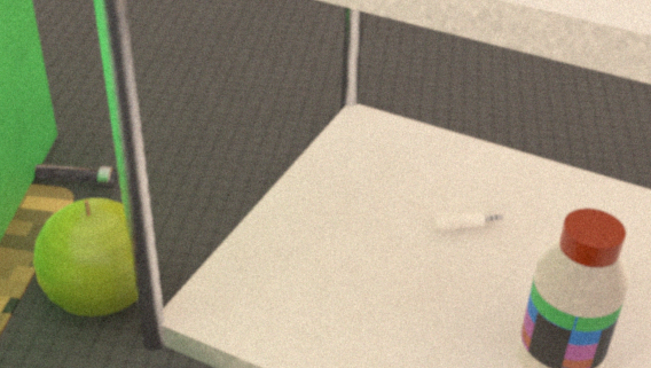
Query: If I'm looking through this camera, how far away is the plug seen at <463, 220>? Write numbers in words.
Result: Fifty-eight centimetres.
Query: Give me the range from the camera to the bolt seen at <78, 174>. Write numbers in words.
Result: Sixty-three centimetres.
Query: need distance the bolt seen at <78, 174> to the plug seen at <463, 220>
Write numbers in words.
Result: Twenty-seven centimetres.
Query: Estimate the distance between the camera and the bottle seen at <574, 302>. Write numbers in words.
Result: Forty-five centimetres.
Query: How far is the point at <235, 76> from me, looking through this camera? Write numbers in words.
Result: Seventy-six centimetres.
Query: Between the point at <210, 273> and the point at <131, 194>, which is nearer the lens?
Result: The point at <131, 194>.
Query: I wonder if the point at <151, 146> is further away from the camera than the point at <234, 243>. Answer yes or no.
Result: Yes.
